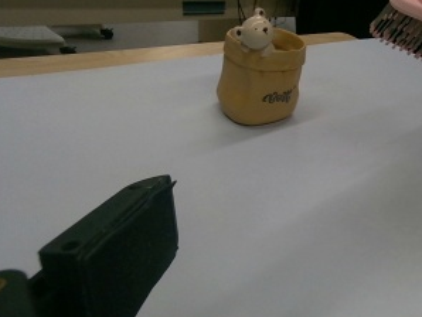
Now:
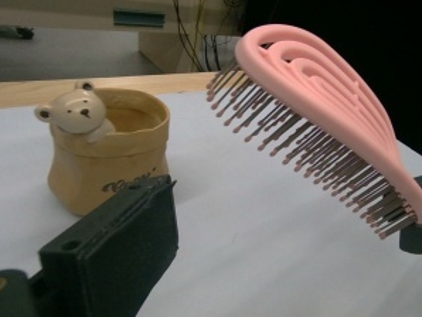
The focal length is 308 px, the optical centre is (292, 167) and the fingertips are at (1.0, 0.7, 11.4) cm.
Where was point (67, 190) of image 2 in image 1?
[235, 102]
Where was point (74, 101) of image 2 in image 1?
[257, 22]
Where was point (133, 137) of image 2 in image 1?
[288, 55]
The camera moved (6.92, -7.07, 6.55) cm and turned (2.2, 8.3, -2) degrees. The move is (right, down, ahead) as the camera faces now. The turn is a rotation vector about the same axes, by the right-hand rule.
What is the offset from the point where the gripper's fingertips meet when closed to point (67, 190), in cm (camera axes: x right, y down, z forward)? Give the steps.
Same point in image 1: (235, 102)
Lens distortion: small
Without the rotation = (235, 102) rotated by (-2.2, -8.3, 2) degrees = (190, 109)
Parallax in x = 190 − 67 = 123 px
Pixels from centre = 190 − 292 = -102 px
Depth = (focal length × move right − pixels from centre × move ahead) / parallax = (308 × 6.92 − (-102) × 6.55) / 123 = (2131.36 − (-668.1)) / 123 = 2799.46 / 123 = 22.8 cm
Right of the camera = (x − centre x) × depth / focal length = (67 − 292) × 22.8 / 308 = -16.7 cm
Down from the camera = (y − centre y) × depth / focal length = (190 − 167) × 22.8 / 308 = 1.7 cm
From the fingertips = (right, down, depth) − fingertips = (-16.7, 1.7, 22.8) − (1.0, 0.7, 11.4) = (-17.7, 1.0, 11.4) cm
Would closing now pinch that exact spot? no
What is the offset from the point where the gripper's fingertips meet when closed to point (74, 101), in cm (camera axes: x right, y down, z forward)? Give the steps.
Same point in image 1: (257, 22)
Lens distortion: small
Without the rotation = (257, 22) rotated by (-2.2, -8.3, 2) degrees = (217, 31)
Parallax in x = 217 − 74 = 143 px
Pixels from centre = 217 − 292 = -75 px
Depth = (focal length × move right − pixels from centre × move ahead) / parallax = (308 × 6.92 − (-75) × 6.55) / 143 = (2131.36 − (-491.25)) / 143 = 2622.61 / 143 = 18.3 cm
Right of the camera ≈ -13.1 cm
Down from the camera ≈ -4.0 cm
From the fingertips = (right, down, depth) − fingertips = (-13.1, -4.0, 18.3) − (1.0, 0.7, 11.4) = (-14.1, -4.7, 6.9) cm
Would closing now pinch that exact spot? no
